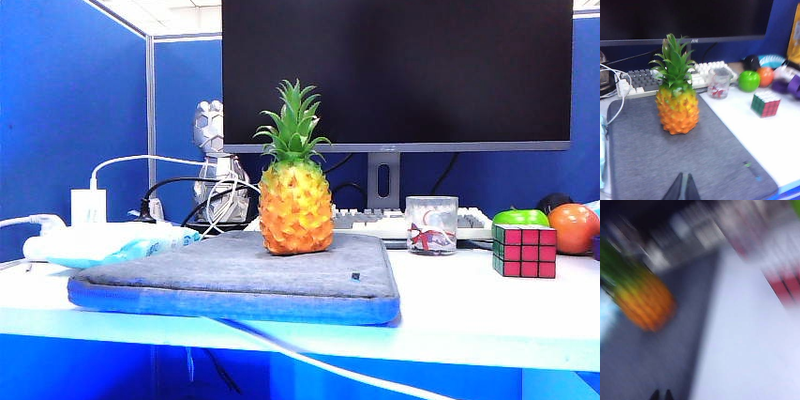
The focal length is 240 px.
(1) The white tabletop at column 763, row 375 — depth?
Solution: 321 millimetres
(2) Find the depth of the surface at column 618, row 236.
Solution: 730 millimetres
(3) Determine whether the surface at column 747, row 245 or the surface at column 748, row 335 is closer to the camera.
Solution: the surface at column 748, row 335
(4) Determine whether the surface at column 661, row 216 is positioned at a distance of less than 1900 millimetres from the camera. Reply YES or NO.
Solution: YES
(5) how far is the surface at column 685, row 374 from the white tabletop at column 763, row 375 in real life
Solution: 115 millimetres
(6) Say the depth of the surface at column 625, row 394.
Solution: 407 millimetres
